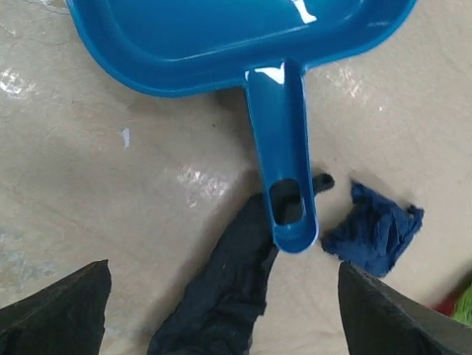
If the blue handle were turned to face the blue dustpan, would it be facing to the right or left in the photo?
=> left
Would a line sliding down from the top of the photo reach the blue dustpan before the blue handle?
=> yes
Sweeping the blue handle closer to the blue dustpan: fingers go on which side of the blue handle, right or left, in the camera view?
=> right
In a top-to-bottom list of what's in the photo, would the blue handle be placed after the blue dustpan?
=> yes
